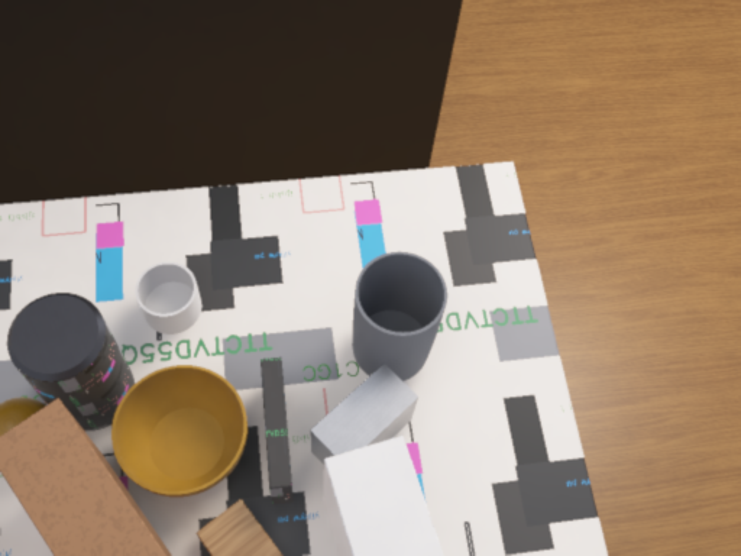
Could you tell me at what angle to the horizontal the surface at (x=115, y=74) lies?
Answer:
90 deg
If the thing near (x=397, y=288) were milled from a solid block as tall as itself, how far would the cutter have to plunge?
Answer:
98 millimeters
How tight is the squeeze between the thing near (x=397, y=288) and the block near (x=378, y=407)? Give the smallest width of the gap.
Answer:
5 millimeters
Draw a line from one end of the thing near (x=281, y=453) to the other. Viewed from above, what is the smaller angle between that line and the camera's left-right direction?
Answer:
83 deg
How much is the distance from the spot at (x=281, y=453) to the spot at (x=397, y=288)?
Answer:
164 millimeters
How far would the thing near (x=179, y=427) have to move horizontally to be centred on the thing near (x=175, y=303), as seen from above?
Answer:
121 millimeters
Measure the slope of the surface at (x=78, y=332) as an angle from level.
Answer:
0 deg
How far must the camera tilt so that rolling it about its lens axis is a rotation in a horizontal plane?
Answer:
27 deg
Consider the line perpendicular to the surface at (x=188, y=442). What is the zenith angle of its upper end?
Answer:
0 deg
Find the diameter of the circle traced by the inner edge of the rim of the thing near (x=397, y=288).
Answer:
64 millimeters
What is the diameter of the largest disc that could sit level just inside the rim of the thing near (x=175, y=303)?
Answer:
45 millimeters
